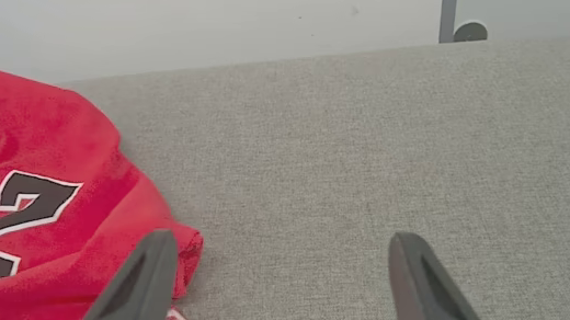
How far off is pixel <221, 168> from whoever took this picture?
[a] 35 centimeters
[b] 17 centimeters
a
Which has more distance from the camera: pixel <48, 197> or pixel <145, 273>?
[a] pixel <145, 273>
[b] pixel <48, 197>
b
So how far away from us is pixel <494, 246> in this picture?
[a] 17 centimeters
[b] 10 centimeters
[c] 29 centimeters
c
Compared to pixel <496, 294>, how much farther from the lens is pixel <447, 54>?
[a] 4 centimeters
[b] 8 centimeters
[c] 18 centimeters
[d] 40 centimeters
c
How far does pixel <462, 271> lie from the point of view of this shot?
[a] 28 centimeters
[b] 42 centimeters
[c] 18 centimeters
[d] 63 centimeters
a
